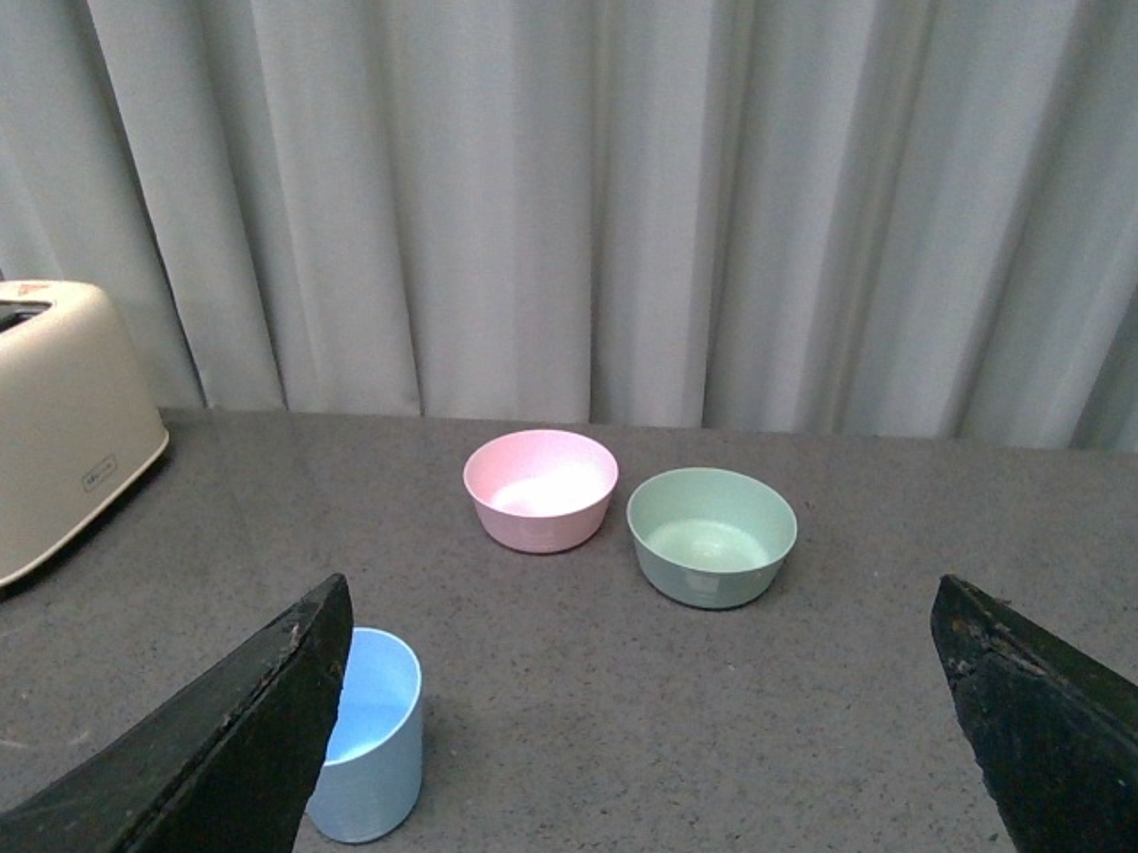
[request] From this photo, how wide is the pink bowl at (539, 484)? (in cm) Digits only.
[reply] 11.2
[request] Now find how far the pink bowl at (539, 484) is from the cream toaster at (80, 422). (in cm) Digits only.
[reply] 36.0
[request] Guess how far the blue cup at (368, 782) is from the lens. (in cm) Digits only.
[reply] 31.6
